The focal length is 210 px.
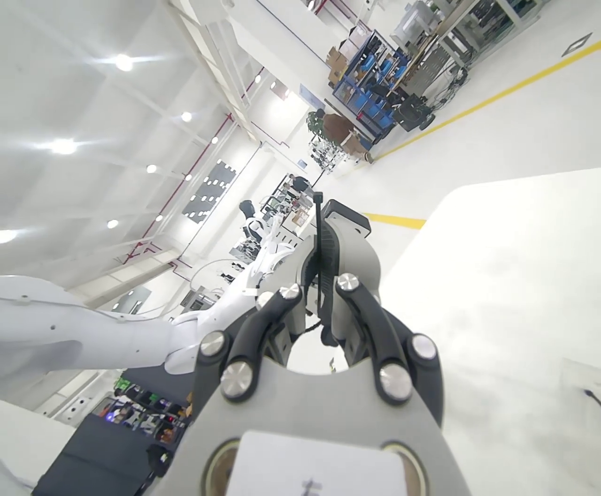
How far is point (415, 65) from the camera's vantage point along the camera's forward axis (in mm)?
3243

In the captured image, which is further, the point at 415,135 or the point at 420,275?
the point at 415,135

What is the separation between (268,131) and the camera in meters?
6.65

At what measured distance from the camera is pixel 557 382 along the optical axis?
226 millimetres

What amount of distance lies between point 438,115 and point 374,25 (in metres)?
3.01

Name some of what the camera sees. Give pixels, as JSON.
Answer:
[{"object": "zip tie", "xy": [319, 209]}]

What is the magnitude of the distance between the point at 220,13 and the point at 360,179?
4.03 metres

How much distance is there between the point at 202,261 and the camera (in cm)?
675.0

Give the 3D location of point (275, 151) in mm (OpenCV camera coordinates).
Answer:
(-1375, -2582, 6711)

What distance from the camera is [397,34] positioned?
3.10 m

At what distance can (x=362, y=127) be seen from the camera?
4799 millimetres

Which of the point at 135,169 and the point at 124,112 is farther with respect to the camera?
the point at 135,169

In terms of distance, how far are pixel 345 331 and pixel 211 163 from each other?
7743 millimetres

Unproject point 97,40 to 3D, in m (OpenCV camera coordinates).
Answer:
(-3.473, -3.015, 3.245)

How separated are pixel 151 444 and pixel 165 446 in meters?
0.38

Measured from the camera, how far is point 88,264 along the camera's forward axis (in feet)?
17.56

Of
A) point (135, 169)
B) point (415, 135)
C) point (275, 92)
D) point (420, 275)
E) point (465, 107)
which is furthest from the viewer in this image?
point (275, 92)

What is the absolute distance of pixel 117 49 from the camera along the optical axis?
11.580 feet
